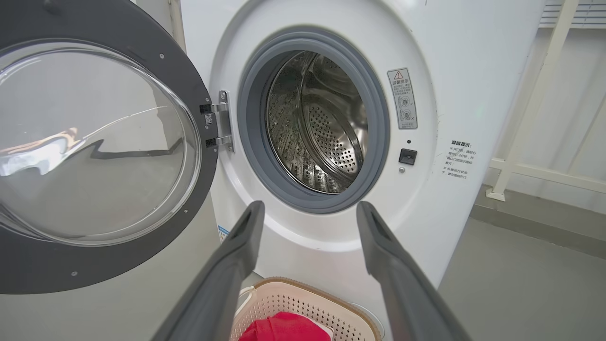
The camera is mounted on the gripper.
Depth reading at the point at 199,50? Answer in a sentence. Answer: The depth of the point at 199,50 is 49.9 cm.
Work out how far the point at 438,92 is from the camera's viewpoint. Answer in a sentence. Answer: The estimated depth of the point at 438,92 from the camera is 28.4 cm.
quick q: the point at 393,41 farther from cam than the point at 401,326? True or false? Answer: true
Could you estimate how far the point at 207,115 is from the camera? Answer in a sentence. Answer: The point at 207,115 has a depth from the camera of 49.9 cm.
Which is farther away in this picture, the point at 193,148 or the point at 393,68? Answer in a sentence. Answer: Ranking the point at 193,148 and the point at 393,68 by depth, the farther comes out as the point at 193,148.
Give me the direct distance from the point at 199,50 to the point at 393,41. Answer in a sentence. Answer: The distance separating the point at 199,50 and the point at 393,41 is roughly 40.8 cm.
